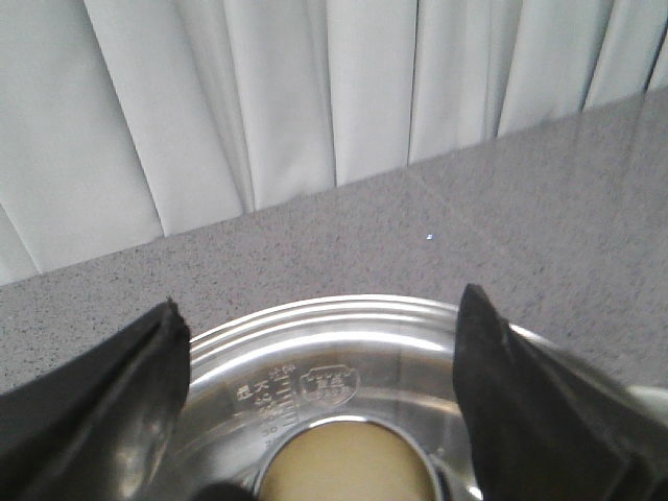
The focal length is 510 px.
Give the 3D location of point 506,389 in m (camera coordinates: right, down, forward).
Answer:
(0.029, 0.028, 0.088)

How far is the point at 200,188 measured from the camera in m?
0.493

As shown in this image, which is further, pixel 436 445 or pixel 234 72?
pixel 234 72

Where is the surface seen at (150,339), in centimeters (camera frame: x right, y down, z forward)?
(-3.3, 2.0, 9.3)

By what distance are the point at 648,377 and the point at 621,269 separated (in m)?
0.111

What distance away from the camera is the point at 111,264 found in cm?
47.9

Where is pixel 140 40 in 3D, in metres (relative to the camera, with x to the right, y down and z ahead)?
(-0.148, -0.142, 0.391)

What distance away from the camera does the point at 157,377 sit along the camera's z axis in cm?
9.0

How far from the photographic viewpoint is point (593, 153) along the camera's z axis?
0.588 metres

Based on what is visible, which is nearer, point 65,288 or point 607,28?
point 65,288

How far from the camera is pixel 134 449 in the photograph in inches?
3.28

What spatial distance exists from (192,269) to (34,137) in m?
0.164

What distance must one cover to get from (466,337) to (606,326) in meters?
0.336

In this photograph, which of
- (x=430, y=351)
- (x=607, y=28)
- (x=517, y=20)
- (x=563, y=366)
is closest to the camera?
(x=563, y=366)

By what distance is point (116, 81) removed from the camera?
39.9 centimetres

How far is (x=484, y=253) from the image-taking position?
0.463 meters

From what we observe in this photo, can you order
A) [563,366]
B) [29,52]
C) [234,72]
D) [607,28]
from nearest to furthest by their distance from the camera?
[563,366], [29,52], [234,72], [607,28]

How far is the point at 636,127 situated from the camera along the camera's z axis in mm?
630

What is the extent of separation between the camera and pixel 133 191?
465 millimetres

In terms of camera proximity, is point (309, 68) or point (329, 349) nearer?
point (329, 349)

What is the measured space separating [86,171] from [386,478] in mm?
382

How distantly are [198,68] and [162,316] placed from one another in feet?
1.232

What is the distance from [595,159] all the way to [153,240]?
19.09 inches
